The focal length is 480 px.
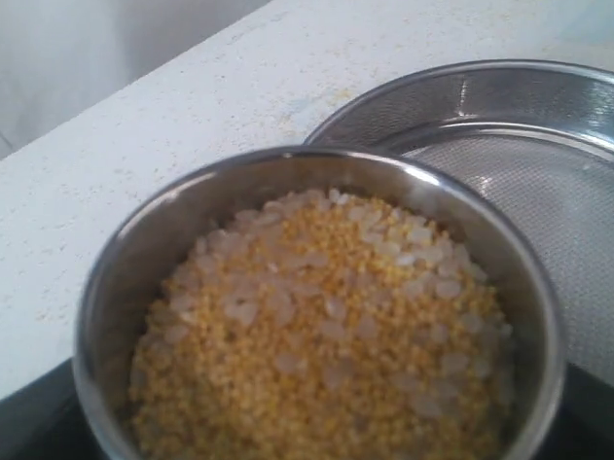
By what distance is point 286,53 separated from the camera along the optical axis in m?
0.418

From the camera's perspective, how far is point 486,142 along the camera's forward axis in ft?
0.940

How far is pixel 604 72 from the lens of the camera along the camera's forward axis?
0.242 m

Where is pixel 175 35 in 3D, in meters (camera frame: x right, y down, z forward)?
(-0.134, -0.199, 0.484)

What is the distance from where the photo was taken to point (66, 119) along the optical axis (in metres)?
0.477

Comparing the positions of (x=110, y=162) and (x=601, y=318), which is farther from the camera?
(x=110, y=162)

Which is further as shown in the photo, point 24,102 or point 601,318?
point 24,102

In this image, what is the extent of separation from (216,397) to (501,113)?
25.4cm

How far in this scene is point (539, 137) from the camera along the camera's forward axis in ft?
0.911

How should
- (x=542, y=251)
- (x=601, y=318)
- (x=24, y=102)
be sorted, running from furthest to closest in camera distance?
(x=24, y=102) → (x=542, y=251) → (x=601, y=318)

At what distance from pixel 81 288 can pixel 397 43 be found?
0.301 m

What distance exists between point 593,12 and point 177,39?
1.226 feet

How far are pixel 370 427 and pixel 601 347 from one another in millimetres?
186

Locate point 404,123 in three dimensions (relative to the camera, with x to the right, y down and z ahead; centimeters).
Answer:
(5.6, -6.1, 27.4)

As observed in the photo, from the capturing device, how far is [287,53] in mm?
417

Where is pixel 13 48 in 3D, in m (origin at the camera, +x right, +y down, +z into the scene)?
(-0.256, -0.159, 0.415)

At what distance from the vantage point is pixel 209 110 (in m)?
0.387

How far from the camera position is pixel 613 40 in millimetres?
335

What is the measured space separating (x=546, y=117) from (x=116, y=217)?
0.910ft

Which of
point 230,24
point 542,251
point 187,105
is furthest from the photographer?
point 230,24

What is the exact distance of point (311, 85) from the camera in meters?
0.380

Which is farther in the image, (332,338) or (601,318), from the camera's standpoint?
(601,318)

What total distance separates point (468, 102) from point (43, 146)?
33.8 centimetres
